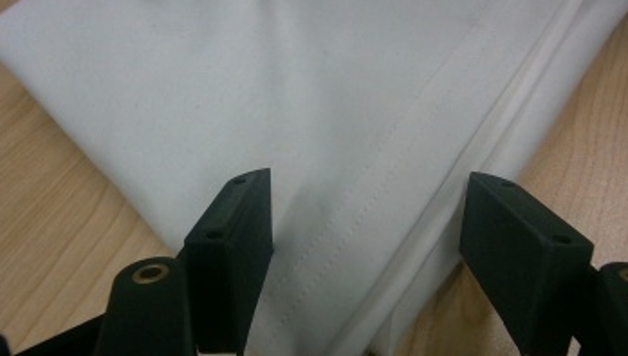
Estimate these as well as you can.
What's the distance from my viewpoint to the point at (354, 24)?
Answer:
4.6 in
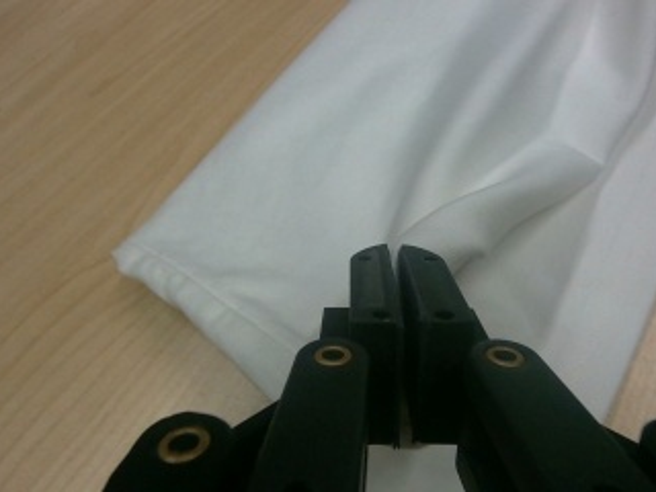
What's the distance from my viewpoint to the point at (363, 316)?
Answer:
3.1 in
